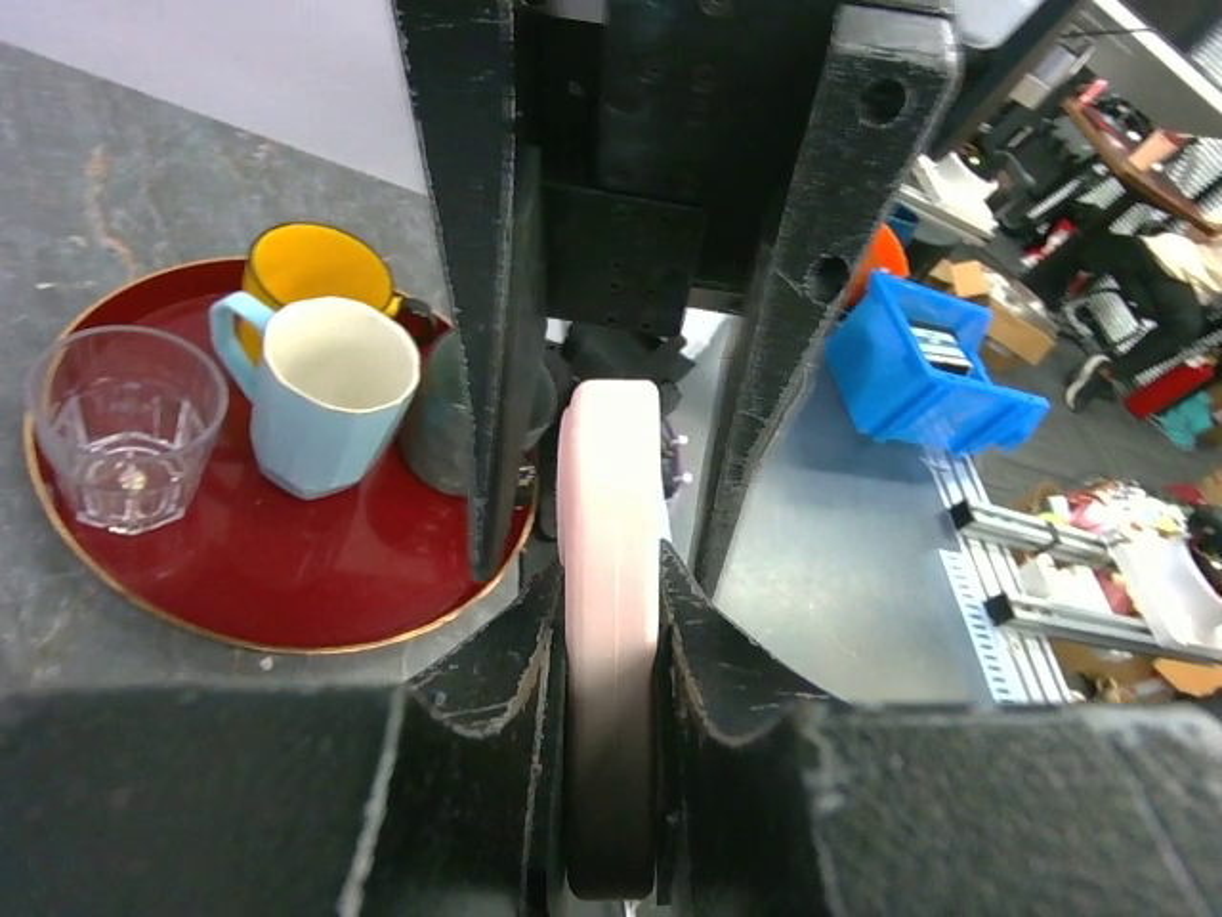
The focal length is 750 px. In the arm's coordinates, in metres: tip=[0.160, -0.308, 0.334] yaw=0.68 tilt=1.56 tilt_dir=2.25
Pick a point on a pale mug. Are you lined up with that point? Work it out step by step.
Pale mug: pixel (333, 383)
Spot straight below the gripper: (342, 860)
Gap right in the image ≈ -0.070 m
Gap up in the image ≈ 0.212 m
Image right, in the arm's axes = (cos(yaw), sin(yaw)) = (cos(0.68), sin(0.68)) = (0.778, 0.629)
Image up, in the arm's axes = (-sin(yaw), cos(yaw)) = (-0.629, 0.778)
Move = gap right × image right + gap up × image up = -0.070 × (0.778, 0.629) + 0.212 × (-0.629, 0.778) = (-0.188, 0.121) m
Goal = tip + move = (0.160, -0.308) + (-0.188, 0.121) = (-0.028, -0.187) m
Length of the move = √((-0.188)² + 0.121²) = 0.224 m
Lined up (within 0.02 m)? 0.224 ≥ 0.02, so no
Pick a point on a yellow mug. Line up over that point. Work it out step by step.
Yellow mug: pixel (298, 258)
Spot straight below the gripper: (342, 860)
Gap right in the image ≈ -0.115 m
Gap up in the image ≈ 0.325 m
Image right, in the arm's axes = (cos(yaw), sin(yaw)) = (cos(0.68), sin(0.68)) = (0.778, 0.629)
Image up, in the arm's axes = (-sin(yaw), cos(yaw)) = (-0.629, 0.778)
Move = gap right × image right + gap up × image up = -0.115 × (0.778, 0.629) + 0.325 × (-0.629, 0.778) = (-0.294, 0.181) m
Goal = tip + move = (0.160, -0.308) + (-0.294, 0.181) = (-0.134, -0.127) m
Length of the move = √((-0.294)² + 0.181²) = 0.345 m
Lined up before the move (within 0.02 m)? 0.345 ≥ 0.02, so no
